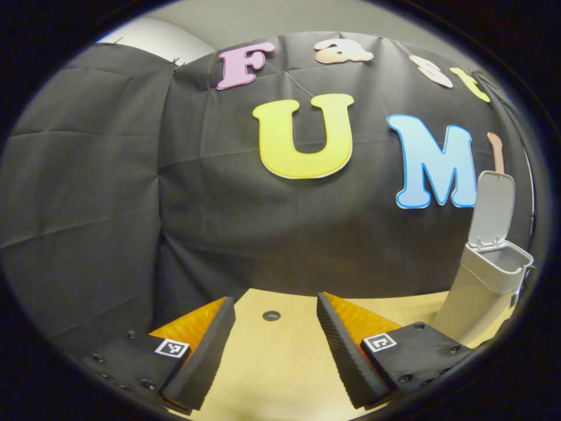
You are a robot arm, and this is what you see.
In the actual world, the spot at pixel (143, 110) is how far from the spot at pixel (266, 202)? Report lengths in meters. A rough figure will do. 0.82 meters.
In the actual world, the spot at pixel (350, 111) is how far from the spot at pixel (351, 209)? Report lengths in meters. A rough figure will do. 0.38 meters.
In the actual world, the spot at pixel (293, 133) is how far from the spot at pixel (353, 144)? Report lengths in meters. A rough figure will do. 0.20 meters.
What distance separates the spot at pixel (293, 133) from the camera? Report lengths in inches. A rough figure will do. 23 inches.
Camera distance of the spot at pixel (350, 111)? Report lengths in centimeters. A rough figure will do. 52 centimeters.
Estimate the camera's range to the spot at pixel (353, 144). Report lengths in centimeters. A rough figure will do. 52 centimeters.
